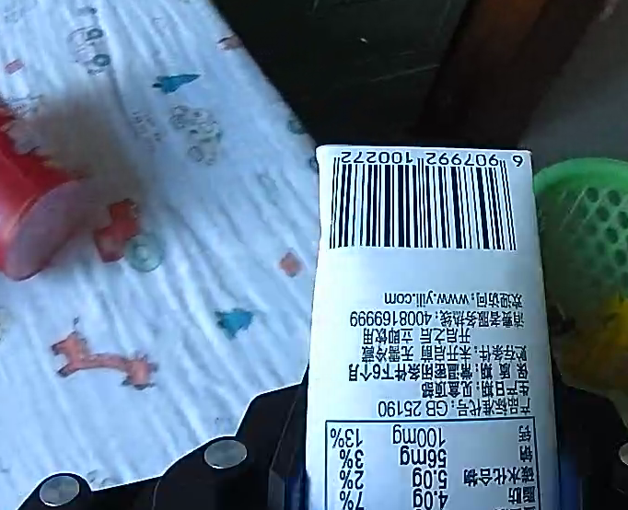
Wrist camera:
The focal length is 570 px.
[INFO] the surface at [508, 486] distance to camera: 8 centimetres
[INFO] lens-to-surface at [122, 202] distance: 29 centimetres
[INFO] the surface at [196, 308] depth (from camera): 27 centimetres
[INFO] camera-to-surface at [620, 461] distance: 7 centimetres
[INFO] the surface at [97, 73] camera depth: 34 centimetres
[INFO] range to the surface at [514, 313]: 9 centimetres
